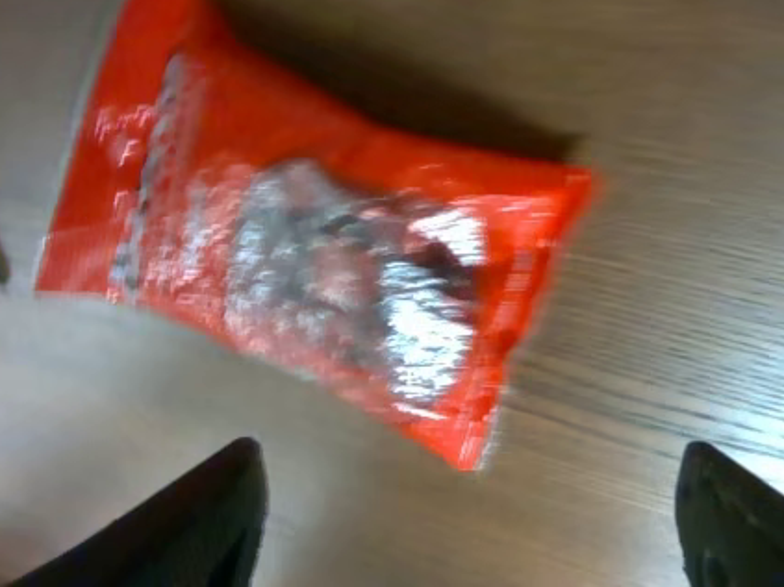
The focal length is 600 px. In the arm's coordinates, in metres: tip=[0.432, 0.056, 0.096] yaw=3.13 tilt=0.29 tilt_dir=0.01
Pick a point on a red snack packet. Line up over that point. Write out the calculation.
Red snack packet: at (334, 237)
Where the gripper would land: (553, 257)
Gap right in the picture ≈ -0.059 m
Gap up in the picture ≈ 0.004 m
Picture right, in the arm's axes = (cos(yaw), sin(yaw)) = (cos(3.13), sin(3.13)) = (-1.000, 0.012)
Picture up, in the arm's axes = (-sin(yaw), cos(yaw)) = (-0.012, -1.000)
Move = gap right · picture right + gap up · picture up = -0.059 · (-1.000, 0.012) + 0.004 · (-0.012, -1.000) = (0.059, -0.005) m
Target = tip + move = (0.432, 0.056) + (0.059, -0.005) = (0.491, 0.051) m
Distance to move = √(0.059² + (-0.005)²) = 0.059 m
Lined up before moving (within 0.02 m)? 0.059 ≥ 0.02, so no
